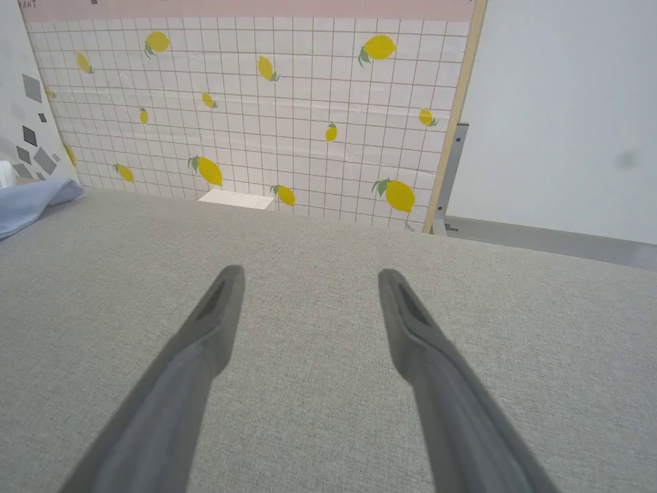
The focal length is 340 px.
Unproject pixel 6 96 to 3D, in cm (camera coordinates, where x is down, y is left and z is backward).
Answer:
(-52.4, 112.0, -104.5)

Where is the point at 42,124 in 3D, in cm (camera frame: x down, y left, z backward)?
(-43.0, 100.2, -107.6)

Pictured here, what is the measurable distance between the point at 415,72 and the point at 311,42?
0.254 meters

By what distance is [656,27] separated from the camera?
0.785m

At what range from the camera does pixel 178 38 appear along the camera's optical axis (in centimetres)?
84.9

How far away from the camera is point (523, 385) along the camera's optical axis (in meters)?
0.268

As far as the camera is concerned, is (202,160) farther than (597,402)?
Yes

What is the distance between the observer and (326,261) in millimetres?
390

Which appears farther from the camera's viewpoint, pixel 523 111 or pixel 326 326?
pixel 523 111

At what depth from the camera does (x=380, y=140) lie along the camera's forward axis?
0.884 metres

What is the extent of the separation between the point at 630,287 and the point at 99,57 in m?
1.284

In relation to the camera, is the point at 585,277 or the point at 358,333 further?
the point at 585,277

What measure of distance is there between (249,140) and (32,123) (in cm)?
83.7

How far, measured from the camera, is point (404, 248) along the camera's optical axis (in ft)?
1.412

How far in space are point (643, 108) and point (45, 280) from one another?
1273mm

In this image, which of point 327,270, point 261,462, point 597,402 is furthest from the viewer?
point 327,270

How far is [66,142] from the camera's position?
3.618ft

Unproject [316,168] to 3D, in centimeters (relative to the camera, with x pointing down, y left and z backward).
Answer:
(-22.3, 3.3, -96.1)

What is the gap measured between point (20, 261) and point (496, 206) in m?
1.144

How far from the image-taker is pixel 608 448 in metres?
0.233

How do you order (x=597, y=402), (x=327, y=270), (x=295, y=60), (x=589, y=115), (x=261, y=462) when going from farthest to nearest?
(x=589, y=115) → (x=295, y=60) → (x=327, y=270) → (x=597, y=402) → (x=261, y=462)

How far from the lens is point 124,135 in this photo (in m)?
1.039

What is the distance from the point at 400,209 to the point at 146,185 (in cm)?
85.1
